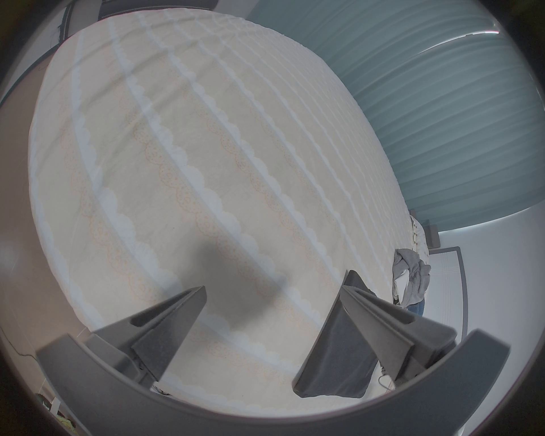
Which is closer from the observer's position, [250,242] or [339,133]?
[250,242]

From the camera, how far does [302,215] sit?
20.1 centimetres

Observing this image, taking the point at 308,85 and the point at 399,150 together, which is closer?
the point at 308,85

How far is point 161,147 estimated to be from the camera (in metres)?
0.114

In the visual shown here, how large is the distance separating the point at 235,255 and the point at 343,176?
0.941 ft

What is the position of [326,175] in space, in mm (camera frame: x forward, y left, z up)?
(259, -101, 78)

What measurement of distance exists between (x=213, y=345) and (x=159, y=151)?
0.621 ft

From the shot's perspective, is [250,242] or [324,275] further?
[324,275]

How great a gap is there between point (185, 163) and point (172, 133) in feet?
0.129

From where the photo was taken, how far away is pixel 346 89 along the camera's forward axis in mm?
778

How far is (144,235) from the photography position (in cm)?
9.6

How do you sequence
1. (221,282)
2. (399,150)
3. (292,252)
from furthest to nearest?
(399,150) > (292,252) > (221,282)

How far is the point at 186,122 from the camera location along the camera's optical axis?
132 millimetres

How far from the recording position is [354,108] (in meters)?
0.662

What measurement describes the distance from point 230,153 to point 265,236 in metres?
0.103

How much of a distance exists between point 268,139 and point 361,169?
0.339m

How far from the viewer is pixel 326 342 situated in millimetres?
161

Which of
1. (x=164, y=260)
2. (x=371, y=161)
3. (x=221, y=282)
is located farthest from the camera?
(x=371, y=161)

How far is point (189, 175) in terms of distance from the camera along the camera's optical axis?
0.418 feet

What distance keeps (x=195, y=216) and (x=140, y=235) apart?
0.050 meters

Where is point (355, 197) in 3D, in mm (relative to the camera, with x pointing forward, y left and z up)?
(319, -200, 48)

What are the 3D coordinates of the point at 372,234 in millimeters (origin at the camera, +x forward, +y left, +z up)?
(341, -265, -44)

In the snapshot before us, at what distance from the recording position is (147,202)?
4.01 inches
